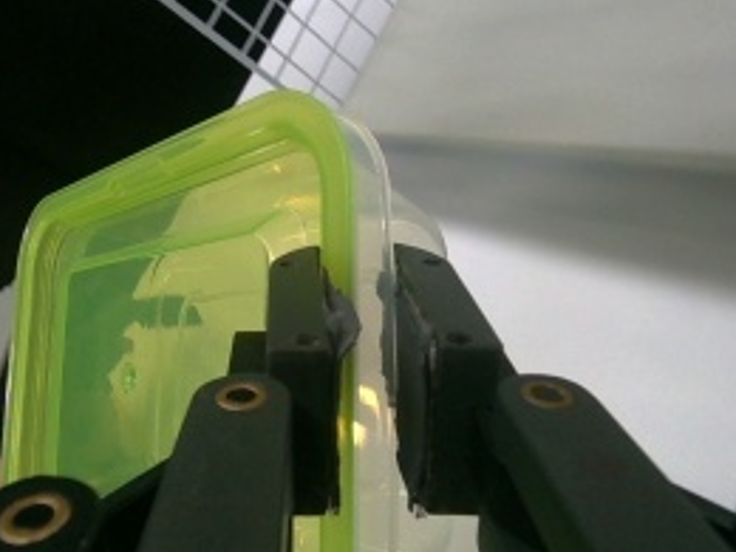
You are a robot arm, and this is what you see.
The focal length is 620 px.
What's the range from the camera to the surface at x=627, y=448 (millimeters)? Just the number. 64
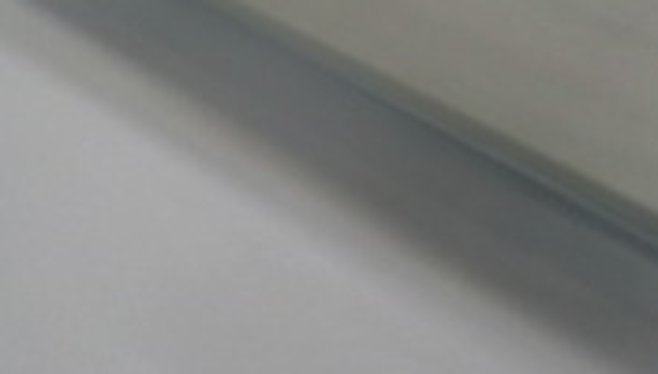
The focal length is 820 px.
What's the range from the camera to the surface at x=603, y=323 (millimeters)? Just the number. 230
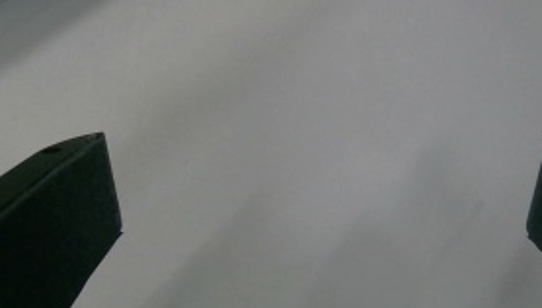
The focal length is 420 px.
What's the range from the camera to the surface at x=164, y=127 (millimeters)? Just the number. 152
